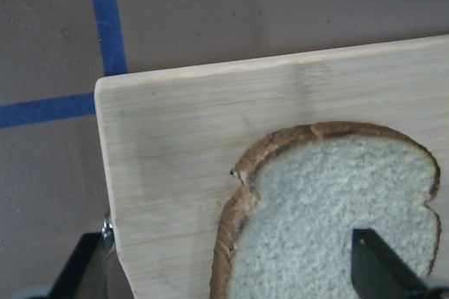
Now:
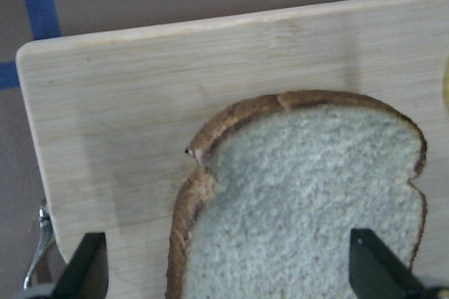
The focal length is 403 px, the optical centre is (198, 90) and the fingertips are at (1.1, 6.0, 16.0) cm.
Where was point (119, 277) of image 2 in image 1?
[169, 284]
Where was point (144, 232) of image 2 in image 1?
[192, 244]
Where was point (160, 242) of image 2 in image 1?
[206, 253]
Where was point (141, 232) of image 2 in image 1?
[190, 243]
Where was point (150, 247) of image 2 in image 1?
[197, 257]
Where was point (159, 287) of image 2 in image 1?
[203, 294]
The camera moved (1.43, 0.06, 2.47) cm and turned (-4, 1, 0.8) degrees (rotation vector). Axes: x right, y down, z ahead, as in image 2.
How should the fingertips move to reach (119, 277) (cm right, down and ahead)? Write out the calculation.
Same point in image 1: (169, 284)
Lens distortion: small
Without the rotation = (169, 284) rotated by (4, -1, -0.8) degrees = (165, 251)
Parallax in x = 165 − 119 = 46 px
Pixels from centre = 165 − 198 = -33 px
Depth = (focal length × move right − pixels from centre × move ahead) / parallax = (403 × 1.43 − (-33) × 2.47) / 46 = (576.29 − (-81.51)) / 46 = 657.8 / 46 = 14.3 cm
Right of the camera = (x − centre x) × depth / focal length = (119 − 198) × 14.3 / 403 = -2.8 cm
Down from the camera = (y − centre y) × depth / focal length = (277 − 90) × 14.3 / 403 = 6.6 cm
From the fingertips = (right, down, depth) − fingertips = (-2.8, 6.6, 14.3) − (1.1, 6.0, 16.0) = (-3.9, 0.6, -1.7) cm
Between the fingers? maybe
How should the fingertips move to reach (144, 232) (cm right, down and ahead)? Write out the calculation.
Same point in image 1: (192, 244)
Lens distortion: small
Without the rotation = (192, 244) rotated by (4, -1, -0.8) degrees = (187, 213)
Parallax in x = 187 − 144 = 43 px
Pixels from centre = 187 − 198 = -11 px
Depth = (focal length × move right − pixels from centre × move ahead) / parallax = (403 × 1.43 − (-11) × 2.47) / 43 = (576.29 − (-27.17)) / 43 = 603.46 / 43 = 14.0 cm
Right of the camera = (x − centre x) × depth / focal length = (144 − 198) × 14.0 / 403 = -1.9 cm
Down from the camera = (y − centre y) × depth / focal length = (232 − 90) × 14.0 / 403 = 4.9 cm
From the fingertips = (right, down, depth) − fingertips = (-1.9, 4.9, 14.0) − (1.1, 6.0, 16.0) = (-3.0, -1.1, -2.0) cm
Between the fingers? maybe
